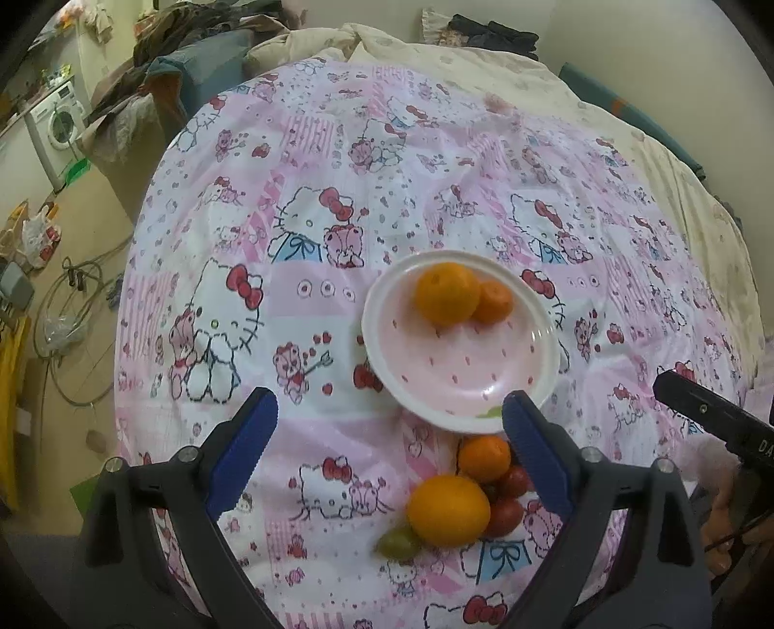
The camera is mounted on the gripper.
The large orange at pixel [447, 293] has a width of 0.06 meters.
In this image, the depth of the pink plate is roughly 0.27 meters.
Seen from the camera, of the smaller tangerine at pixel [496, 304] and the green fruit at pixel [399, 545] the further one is the smaller tangerine.
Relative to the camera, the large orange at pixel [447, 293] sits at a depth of 0.27 meters.
